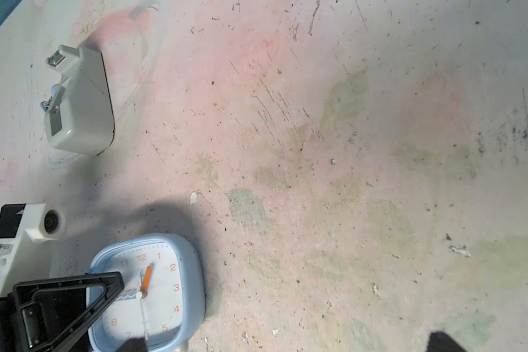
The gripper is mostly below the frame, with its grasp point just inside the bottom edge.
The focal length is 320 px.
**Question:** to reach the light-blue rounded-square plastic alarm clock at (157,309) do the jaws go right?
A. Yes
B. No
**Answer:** B

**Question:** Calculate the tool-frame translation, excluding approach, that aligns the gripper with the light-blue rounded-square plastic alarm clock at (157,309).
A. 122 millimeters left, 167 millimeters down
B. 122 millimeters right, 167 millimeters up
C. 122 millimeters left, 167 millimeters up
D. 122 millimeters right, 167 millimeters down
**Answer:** A

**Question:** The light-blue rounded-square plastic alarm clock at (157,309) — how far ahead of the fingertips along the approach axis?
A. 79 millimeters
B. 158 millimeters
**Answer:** B

